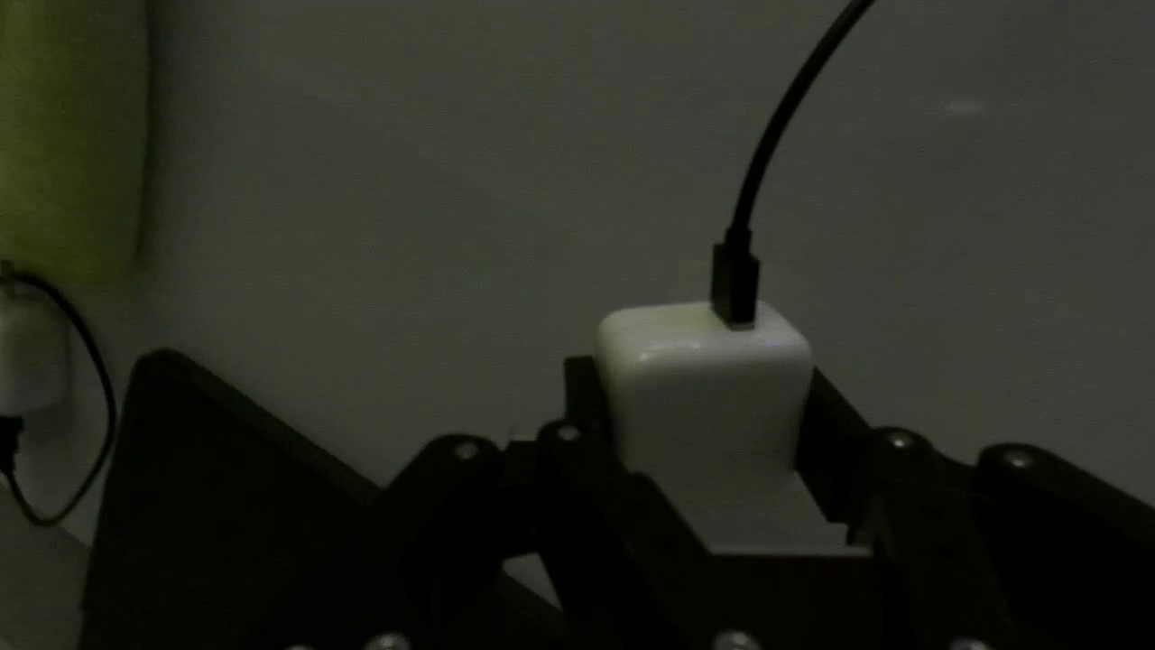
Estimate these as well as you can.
Give me the width of the black connector at pixel 735,264, please. Give it in inches.
Answer:
0.4
The black connector at pixel 735,264: how long in inches?
Answer:
0.9
Depth to the black connector at pixel 735,264, please. Give it in inches.
Answer:
5.8
